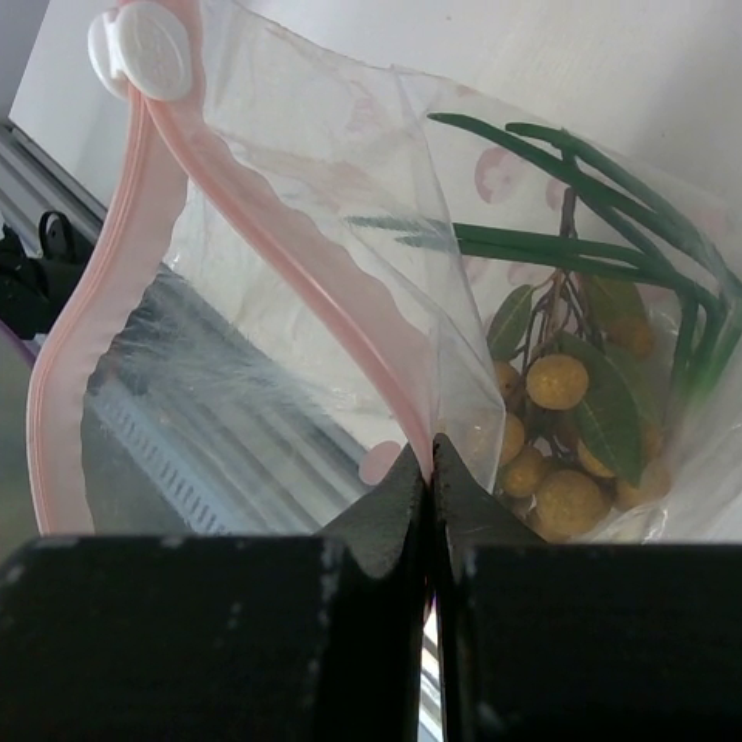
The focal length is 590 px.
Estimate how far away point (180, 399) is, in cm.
51.8
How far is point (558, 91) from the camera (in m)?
0.377
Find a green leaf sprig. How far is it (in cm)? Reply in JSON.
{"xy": [611, 203], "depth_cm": 36.2}
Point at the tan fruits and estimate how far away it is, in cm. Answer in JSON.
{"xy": [557, 382], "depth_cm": 33.4}
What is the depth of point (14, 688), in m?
0.034
